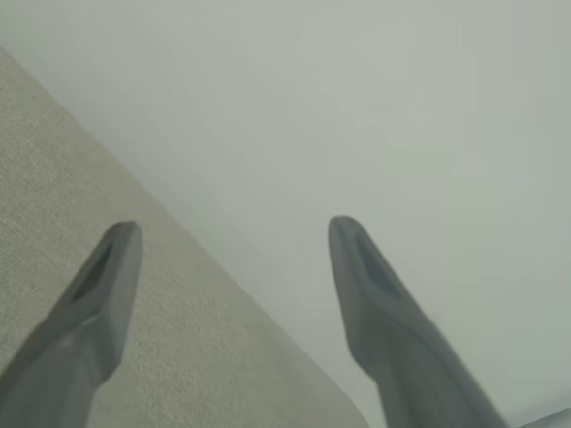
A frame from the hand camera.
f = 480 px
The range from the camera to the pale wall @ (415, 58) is 63 cm.
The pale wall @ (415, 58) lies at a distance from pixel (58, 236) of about 51 cm.
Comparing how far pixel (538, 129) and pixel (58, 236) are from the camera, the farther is pixel (538, 129).
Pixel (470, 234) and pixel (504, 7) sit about 37 cm from each other.
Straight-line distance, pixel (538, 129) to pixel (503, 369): 58 cm.
